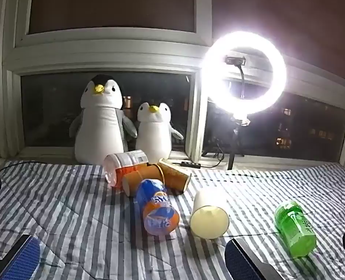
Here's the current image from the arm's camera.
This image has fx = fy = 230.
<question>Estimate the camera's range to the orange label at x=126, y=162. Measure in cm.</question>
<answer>52.4 cm</answer>
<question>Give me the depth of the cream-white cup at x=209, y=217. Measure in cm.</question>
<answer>37.6 cm</answer>
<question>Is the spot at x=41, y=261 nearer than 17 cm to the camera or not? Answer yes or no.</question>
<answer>no</answer>
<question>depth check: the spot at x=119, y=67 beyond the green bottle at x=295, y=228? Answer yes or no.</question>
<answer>yes</answer>
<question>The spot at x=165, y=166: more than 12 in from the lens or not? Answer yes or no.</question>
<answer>yes</answer>
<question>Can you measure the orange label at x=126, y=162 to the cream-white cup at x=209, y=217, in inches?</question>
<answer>9.6 in</answer>
